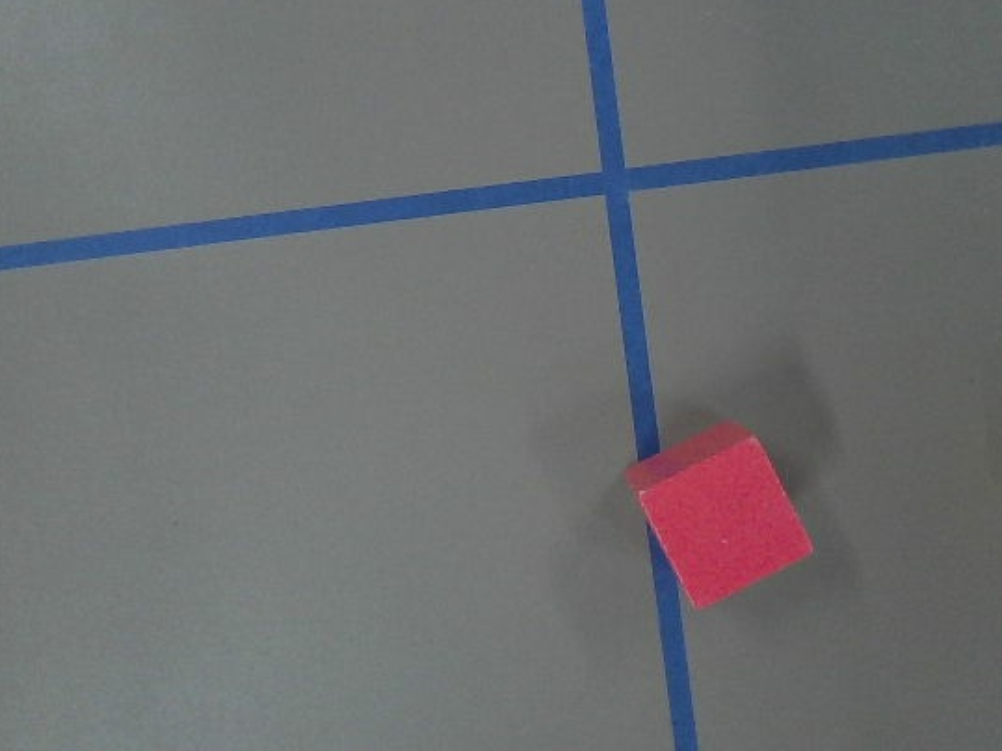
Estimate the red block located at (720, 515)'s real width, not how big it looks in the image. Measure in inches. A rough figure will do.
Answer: 2in
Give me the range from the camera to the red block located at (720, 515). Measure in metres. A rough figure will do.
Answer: 0.33m
